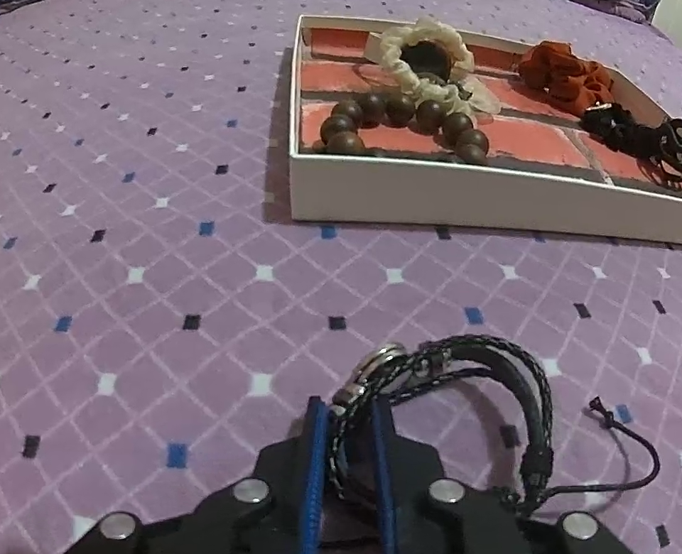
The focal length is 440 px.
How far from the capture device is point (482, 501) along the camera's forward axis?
0.072 meters

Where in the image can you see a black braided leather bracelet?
[494, 388]

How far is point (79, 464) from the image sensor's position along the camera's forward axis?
11.0 cm

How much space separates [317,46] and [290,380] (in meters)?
0.312

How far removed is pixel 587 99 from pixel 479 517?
1.219 feet

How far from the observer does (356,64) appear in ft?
1.087

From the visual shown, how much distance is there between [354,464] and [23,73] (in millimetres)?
503

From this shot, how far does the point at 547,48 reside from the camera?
30.0cm

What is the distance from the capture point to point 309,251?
182mm

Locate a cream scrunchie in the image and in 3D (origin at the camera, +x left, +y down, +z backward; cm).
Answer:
(427, 55), at (-6.0, -15.6, -27.5)

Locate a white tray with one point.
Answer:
(523, 197)

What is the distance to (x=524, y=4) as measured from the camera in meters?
0.681

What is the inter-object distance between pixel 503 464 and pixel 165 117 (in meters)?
0.272

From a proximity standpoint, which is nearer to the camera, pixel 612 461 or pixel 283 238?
pixel 612 461

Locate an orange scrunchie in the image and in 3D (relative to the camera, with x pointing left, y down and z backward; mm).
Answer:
(562, 72), at (-185, -174, -306)

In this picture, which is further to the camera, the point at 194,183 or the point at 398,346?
the point at 194,183

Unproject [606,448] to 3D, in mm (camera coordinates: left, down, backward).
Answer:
(-94, 60, -125)

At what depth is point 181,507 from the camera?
107mm

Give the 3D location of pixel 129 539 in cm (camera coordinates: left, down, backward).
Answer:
(3.7, 4.5, -6.0)

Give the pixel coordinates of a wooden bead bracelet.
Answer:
(402,122)

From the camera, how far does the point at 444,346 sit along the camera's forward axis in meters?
0.137

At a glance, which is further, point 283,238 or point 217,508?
point 283,238
